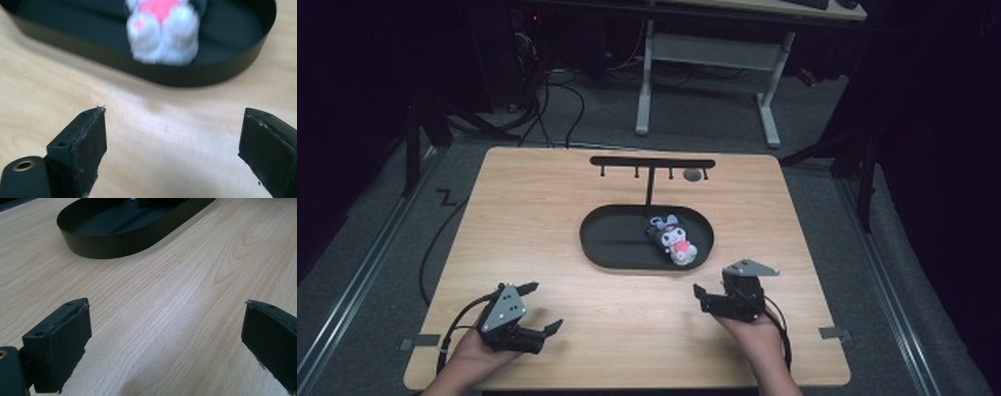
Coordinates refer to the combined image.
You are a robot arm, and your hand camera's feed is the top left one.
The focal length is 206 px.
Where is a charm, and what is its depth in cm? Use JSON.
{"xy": [162, 32], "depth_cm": 14.6}
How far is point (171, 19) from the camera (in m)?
0.139
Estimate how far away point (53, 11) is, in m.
0.241
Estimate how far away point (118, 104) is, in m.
0.171
